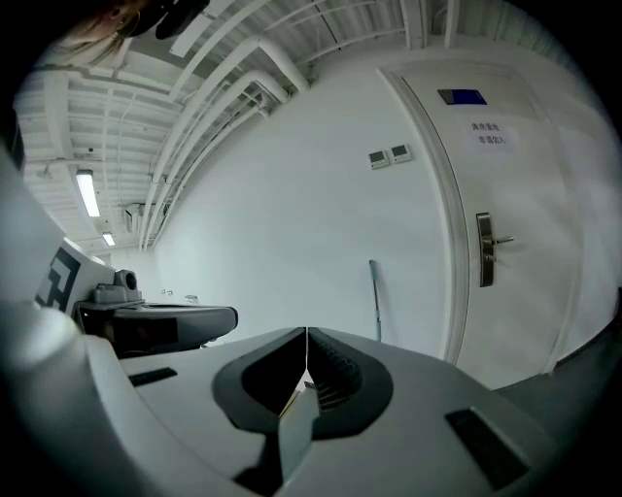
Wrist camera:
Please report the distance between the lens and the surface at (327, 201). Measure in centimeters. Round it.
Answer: 77 centimeters
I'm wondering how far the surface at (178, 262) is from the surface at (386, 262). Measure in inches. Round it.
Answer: 116 inches
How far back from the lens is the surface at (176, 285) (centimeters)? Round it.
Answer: 223 centimeters
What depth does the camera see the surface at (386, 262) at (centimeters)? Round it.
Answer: 66 centimeters
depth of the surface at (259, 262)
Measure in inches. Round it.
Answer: 40 inches
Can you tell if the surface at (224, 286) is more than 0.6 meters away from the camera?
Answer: yes
